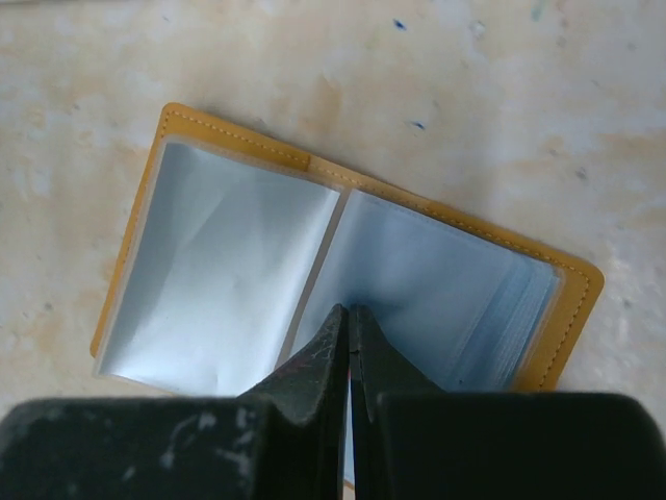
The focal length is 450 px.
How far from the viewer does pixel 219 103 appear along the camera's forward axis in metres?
0.17

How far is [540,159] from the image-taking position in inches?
5.32

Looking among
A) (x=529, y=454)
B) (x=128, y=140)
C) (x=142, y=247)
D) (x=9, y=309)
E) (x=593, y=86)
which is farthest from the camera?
(x=9, y=309)

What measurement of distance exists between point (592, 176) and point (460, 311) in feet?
0.19

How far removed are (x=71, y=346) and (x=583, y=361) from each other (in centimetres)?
20.6

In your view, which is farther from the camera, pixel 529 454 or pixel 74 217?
pixel 74 217

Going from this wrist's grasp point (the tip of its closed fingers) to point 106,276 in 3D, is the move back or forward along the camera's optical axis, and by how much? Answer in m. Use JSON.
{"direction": "forward", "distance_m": 0.048}

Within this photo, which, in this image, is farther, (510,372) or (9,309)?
(9,309)

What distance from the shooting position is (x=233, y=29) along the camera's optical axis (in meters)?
0.17

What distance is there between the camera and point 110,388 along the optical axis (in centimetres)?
19.9

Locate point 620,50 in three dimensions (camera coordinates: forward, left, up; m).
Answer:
(0.126, -0.085, 0.059)

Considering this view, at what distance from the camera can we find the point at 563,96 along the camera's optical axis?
0.13 meters

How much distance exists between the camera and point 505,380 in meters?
0.14

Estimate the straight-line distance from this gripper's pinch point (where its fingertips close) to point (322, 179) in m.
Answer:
0.05

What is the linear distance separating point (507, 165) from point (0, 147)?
0.728ft

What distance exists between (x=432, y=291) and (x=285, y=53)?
0.10 m

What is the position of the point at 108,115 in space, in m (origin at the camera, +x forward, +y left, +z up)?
(0.193, 0.093, 0.056)

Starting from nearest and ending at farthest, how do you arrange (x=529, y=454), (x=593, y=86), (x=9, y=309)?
(x=529, y=454) → (x=593, y=86) → (x=9, y=309)

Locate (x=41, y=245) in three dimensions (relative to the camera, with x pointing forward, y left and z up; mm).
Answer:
(209, 130, 2)

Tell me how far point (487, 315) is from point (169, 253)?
111 mm

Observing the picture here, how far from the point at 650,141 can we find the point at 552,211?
0.111 ft

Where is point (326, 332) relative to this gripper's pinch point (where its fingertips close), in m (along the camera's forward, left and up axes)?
(-0.032, 0.008, 0.000)

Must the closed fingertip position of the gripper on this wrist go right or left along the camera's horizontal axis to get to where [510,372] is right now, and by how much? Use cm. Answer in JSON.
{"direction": "right", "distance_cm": 5.0}

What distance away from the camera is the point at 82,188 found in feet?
0.66

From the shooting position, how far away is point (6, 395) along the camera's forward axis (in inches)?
8.70

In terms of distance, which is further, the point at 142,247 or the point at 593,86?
the point at 142,247

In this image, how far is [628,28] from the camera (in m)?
0.12
